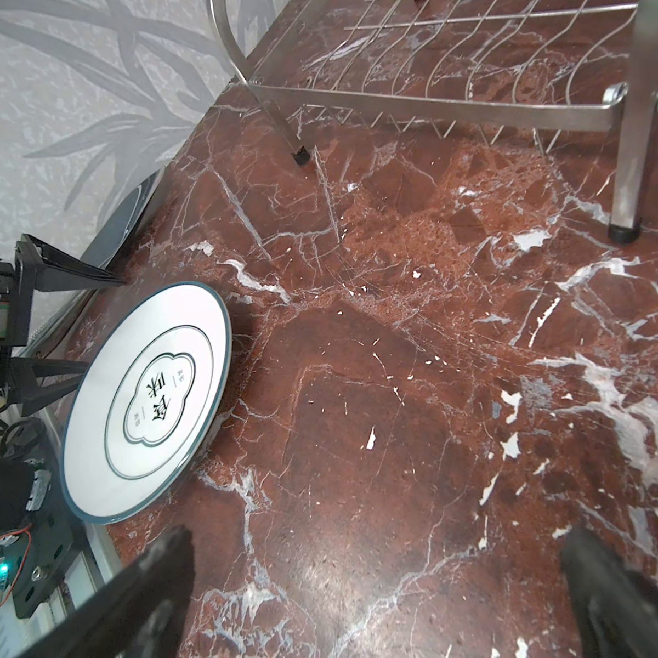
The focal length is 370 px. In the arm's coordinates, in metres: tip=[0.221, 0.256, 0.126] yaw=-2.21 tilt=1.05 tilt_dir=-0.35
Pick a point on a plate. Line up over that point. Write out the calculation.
Plate: pixel (151, 387)
Where the gripper would land: (475, 549)
Offset right in the image ≈ -0.271 m
Offset up in the image ≈ 0.125 m
Image right, in the arm's axes = (cos(yaw), sin(yaw)) = (cos(-2.21), sin(-2.21)) = (-0.597, -0.803)
Image up, in the arm's axes = (-sin(yaw), cos(yaw)) = (0.803, -0.597)
Move = offset right × image right + offset up × image up = -0.271 × (-0.597, -0.803) + 0.125 × (0.803, -0.597) = (0.262, 0.143) m
Target = tip + move = (0.221, 0.256) + (0.262, 0.143) = (0.483, 0.399) m
Distance to move = √(0.262² + 0.143²) = 0.298 m
Lined up already (within 0.02 m)? 0.298 ≥ 0.02, so no
